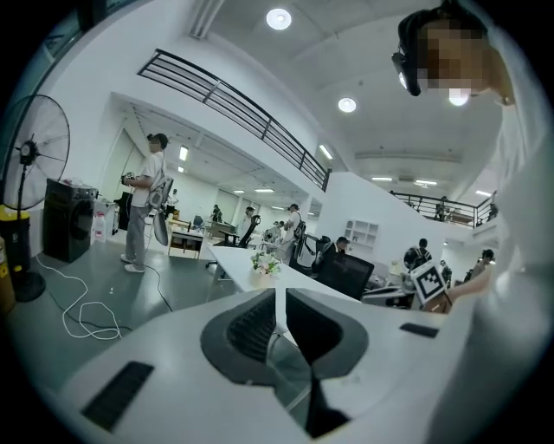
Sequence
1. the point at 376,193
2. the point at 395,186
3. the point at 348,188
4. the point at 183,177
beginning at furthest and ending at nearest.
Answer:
the point at 395,186 > the point at 183,177 > the point at 348,188 > the point at 376,193

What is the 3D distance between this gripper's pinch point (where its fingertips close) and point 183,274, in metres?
2.221

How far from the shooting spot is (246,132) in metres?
2.348

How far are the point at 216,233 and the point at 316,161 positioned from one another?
4.863 m

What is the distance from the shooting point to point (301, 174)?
11.999ft

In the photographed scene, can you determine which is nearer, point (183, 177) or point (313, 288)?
point (313, 288)

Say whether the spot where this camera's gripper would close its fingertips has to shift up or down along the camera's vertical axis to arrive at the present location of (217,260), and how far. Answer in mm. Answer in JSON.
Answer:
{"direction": "down", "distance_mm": 209}

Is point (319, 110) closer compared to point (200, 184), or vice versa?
point (319, 110)

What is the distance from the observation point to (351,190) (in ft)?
12.830

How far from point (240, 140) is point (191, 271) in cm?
259.1

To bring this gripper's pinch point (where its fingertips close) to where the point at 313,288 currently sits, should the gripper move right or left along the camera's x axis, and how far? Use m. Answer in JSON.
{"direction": "right", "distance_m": 0.226}

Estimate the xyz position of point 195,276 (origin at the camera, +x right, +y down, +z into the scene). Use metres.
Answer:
(-1.291, 0.844, 1.727)

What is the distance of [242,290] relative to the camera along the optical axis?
1.839ft

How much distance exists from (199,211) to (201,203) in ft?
1.234

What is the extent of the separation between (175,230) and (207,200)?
3976 millimetres

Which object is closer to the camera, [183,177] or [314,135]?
[314,135]

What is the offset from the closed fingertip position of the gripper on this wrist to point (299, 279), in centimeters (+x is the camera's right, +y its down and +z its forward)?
(15.0, 37.4, 79.4)

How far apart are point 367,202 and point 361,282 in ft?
10.854

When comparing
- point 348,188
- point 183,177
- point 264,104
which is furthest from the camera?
point 183,177

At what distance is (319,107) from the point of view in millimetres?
3617

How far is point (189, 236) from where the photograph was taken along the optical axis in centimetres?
211.1

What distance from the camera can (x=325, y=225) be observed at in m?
4.290

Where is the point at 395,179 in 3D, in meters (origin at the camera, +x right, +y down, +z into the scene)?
(6.490, -2.333, 5.606)

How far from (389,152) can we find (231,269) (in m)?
7.342

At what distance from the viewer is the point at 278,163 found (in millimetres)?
3028

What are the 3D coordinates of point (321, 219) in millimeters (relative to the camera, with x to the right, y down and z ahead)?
(1519, -70, 4445)

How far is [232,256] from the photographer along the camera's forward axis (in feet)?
3.242
